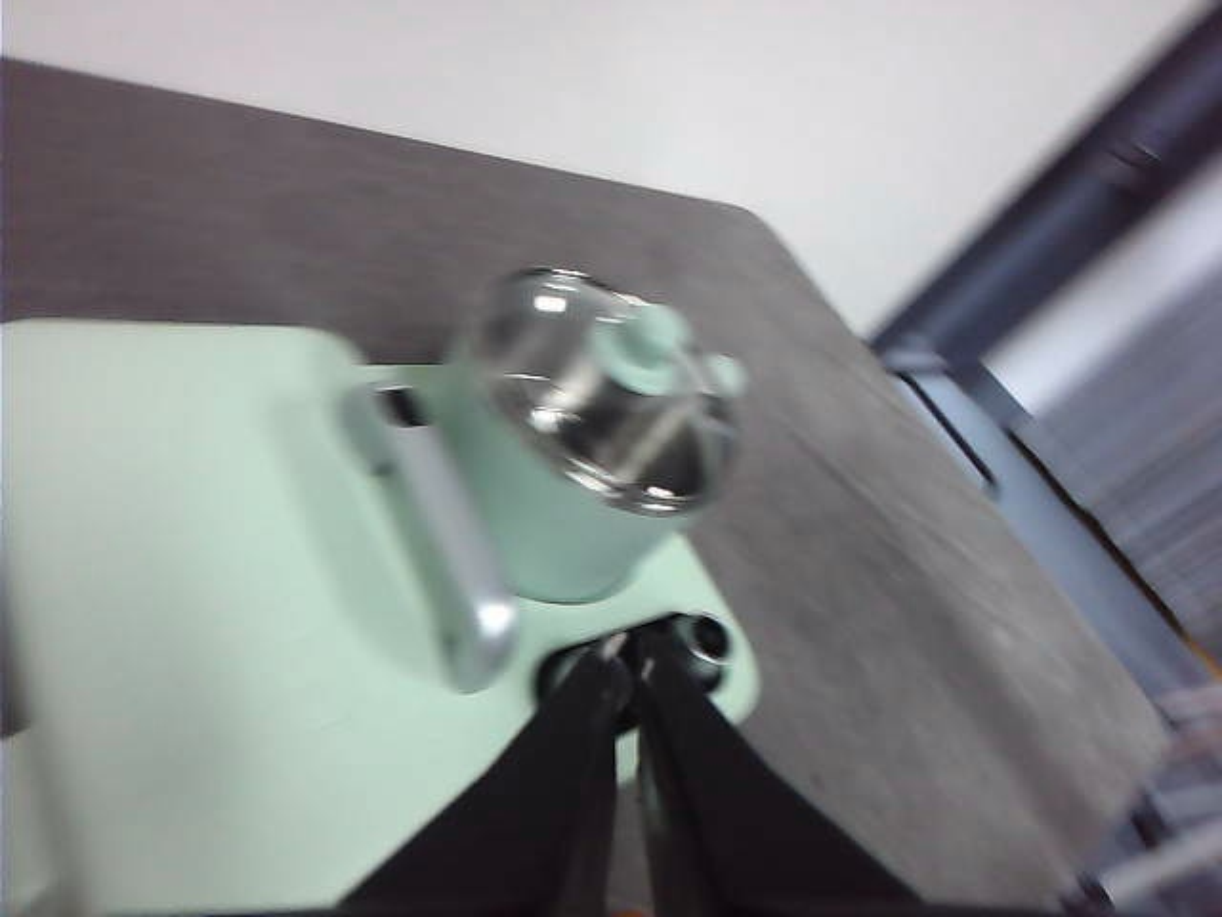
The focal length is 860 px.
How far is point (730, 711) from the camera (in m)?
0.467
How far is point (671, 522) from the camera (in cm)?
41.9
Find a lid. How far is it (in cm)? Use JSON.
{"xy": [596, 371], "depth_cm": 42.0}
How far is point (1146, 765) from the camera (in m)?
0.783
